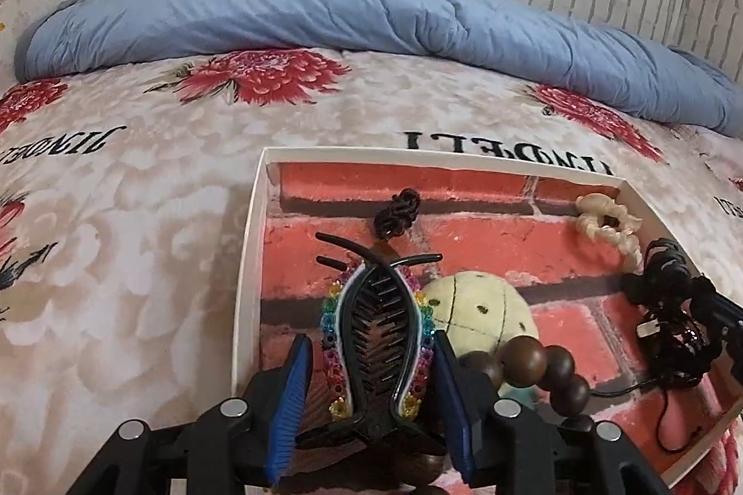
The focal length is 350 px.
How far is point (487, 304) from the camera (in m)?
0.134
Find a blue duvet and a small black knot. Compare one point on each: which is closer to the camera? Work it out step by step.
Blue duvet: pixel (193, 16), depth ~ 46.5 cm
Small black knot: pixel (395, 219), depth ~ 20.2 cm
Compare the depths: 20.2 < 46.5
Closer: small black knot
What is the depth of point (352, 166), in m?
0.230
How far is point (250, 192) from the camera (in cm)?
23.3
